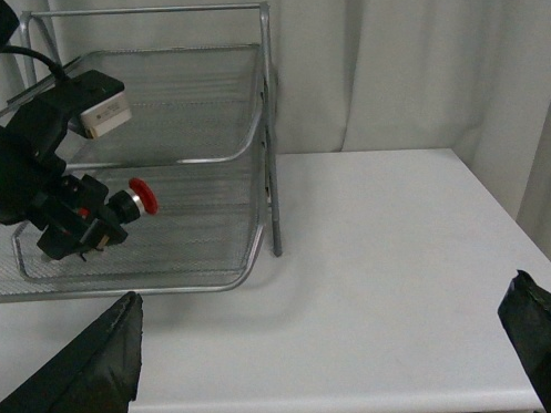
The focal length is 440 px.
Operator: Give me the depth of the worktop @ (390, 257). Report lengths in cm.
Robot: Its depth is about 53.3 cm.
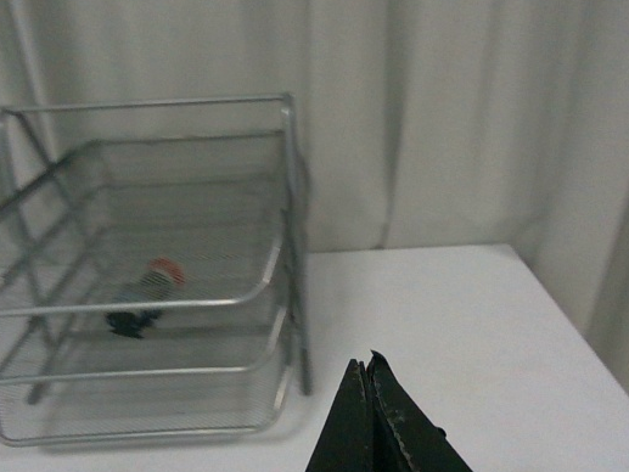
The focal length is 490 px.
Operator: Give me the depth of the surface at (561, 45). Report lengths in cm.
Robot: Its depth is about 57.5 cm.
